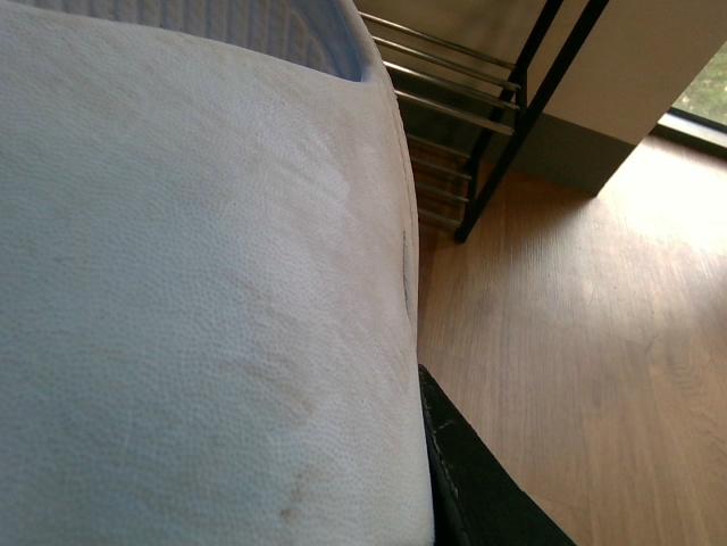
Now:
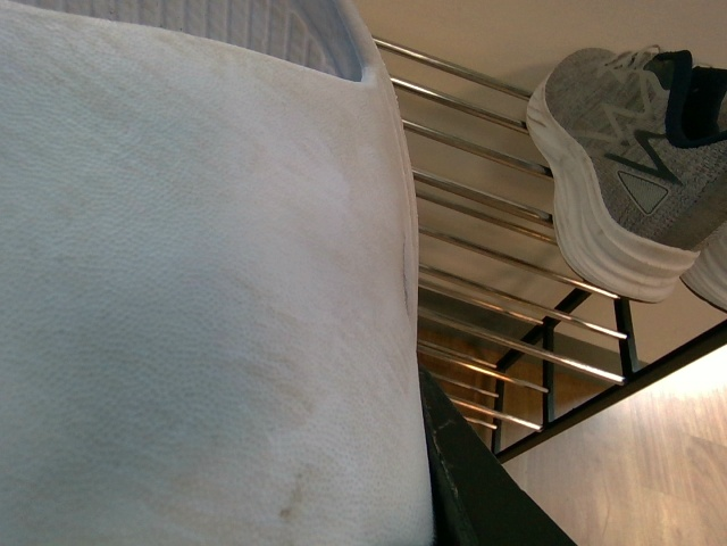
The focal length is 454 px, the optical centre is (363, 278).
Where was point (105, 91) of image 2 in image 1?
moved
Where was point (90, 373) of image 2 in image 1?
moved
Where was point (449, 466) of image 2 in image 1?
on the gripper
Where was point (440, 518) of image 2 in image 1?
on the gripper
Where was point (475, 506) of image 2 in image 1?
on the gripper
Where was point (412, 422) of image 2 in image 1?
on the gripper
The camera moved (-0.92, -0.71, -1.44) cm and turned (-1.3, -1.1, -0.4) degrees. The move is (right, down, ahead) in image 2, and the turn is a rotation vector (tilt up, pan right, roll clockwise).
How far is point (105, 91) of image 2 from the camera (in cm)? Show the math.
Match in image 1: it moved, so can't triangulate
Estimated depth ≈ 6.0 cm
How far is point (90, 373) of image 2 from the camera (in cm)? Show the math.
Match in image 1: it moved, so can't triangulate
Estimated depth ≈ 5.7 cm
